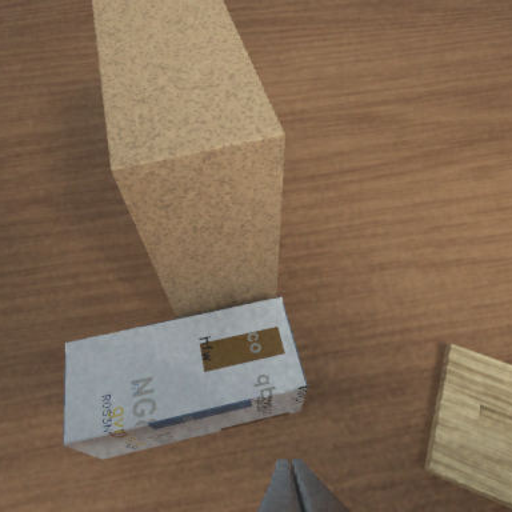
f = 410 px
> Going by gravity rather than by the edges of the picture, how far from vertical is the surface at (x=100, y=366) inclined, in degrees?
90
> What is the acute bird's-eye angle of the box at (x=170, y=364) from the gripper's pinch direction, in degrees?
12
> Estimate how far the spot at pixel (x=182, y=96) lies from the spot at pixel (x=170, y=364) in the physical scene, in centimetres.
13
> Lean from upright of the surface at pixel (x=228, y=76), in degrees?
90
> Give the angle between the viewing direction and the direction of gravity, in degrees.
33
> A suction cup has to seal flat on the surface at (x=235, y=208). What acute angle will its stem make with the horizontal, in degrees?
0
